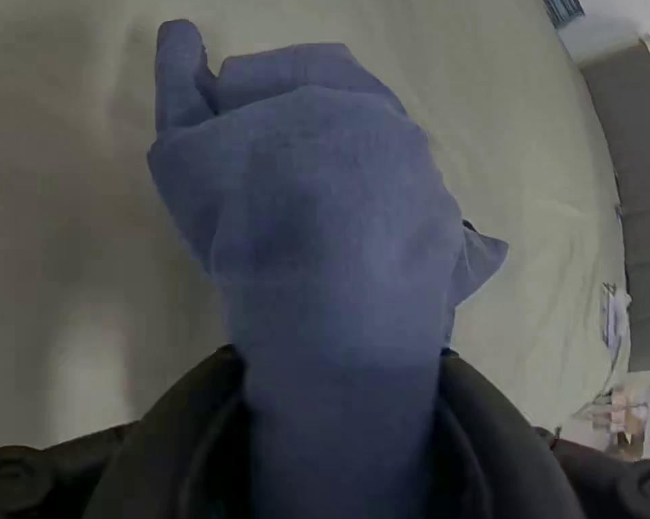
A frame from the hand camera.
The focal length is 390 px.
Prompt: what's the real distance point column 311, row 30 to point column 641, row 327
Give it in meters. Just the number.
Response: 1.217

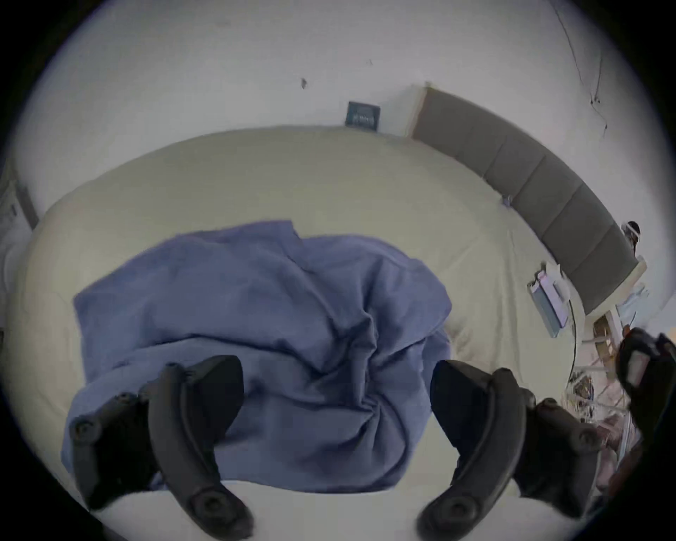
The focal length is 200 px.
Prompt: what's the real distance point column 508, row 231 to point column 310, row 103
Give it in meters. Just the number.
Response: 0.843

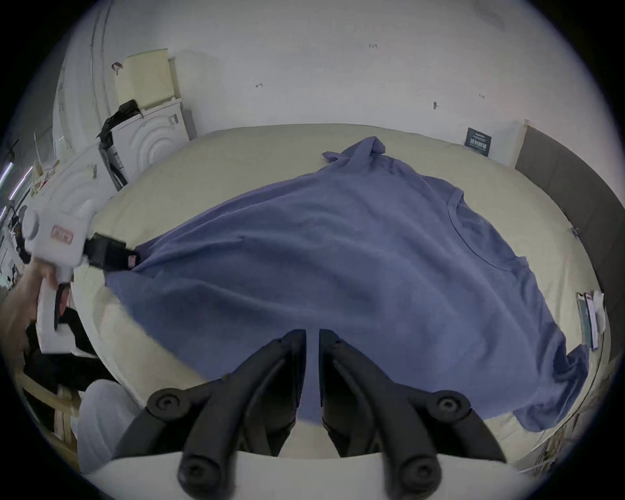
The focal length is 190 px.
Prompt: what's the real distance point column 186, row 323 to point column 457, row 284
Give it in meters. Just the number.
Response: 0.315

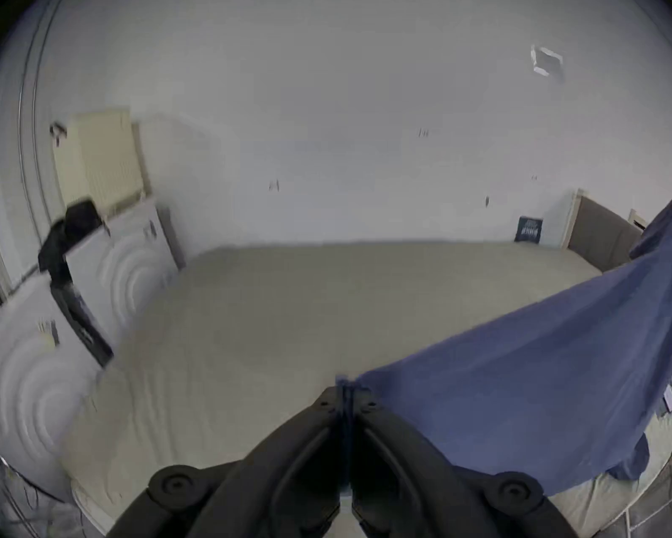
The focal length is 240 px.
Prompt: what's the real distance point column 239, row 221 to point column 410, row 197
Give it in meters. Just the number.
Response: 0.798

